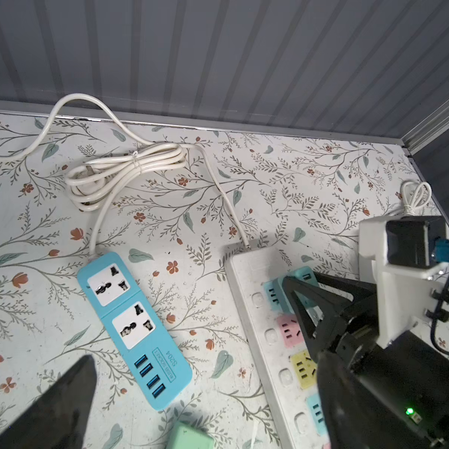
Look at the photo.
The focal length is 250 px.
### Fingertips to the green plug @ column 187, row 432, what's the distance? I need it in centimeters. Digits only.
20.5

### Would the gripper still be short of the blue USB block @ column 144, row 343 after advancing 8 centimetres in the direction it points? (yes/no)
yes

### The blue USB block @ column 144, row 343 sits on which side of the fingers, left or right?
left

